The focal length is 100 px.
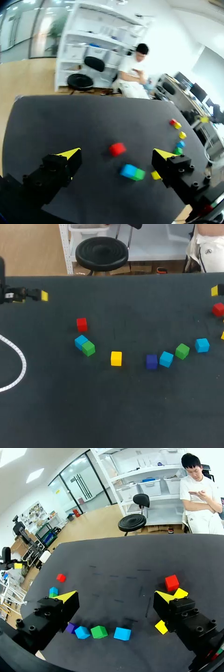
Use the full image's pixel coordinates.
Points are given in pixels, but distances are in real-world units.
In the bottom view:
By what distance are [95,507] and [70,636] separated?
14.115 feet

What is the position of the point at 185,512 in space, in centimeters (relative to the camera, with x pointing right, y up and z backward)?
(78.6, 51.5, -83.1)

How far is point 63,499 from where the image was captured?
3.95 metres

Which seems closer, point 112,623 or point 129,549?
point 112,623

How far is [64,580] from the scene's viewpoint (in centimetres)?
46.4

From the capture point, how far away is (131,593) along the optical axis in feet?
0.95

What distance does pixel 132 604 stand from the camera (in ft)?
0.87

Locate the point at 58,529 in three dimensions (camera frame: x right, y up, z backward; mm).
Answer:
(-2439, 1353, -4152)

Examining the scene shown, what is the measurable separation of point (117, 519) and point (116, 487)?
3.729 ft

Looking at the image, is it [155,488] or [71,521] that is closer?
[155,488]

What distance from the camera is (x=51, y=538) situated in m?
3.72

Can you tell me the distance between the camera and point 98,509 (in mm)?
3716

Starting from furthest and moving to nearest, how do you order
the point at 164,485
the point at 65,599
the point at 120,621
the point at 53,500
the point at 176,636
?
the point at 53,500 → the point at 164,485 → the point at 120,621 → the point at 176,636 → the point at 65,599

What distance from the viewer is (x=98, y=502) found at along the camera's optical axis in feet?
11.67

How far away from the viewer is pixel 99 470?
2375mm

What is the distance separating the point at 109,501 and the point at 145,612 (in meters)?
3.83

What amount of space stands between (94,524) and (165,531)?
2.04 metres
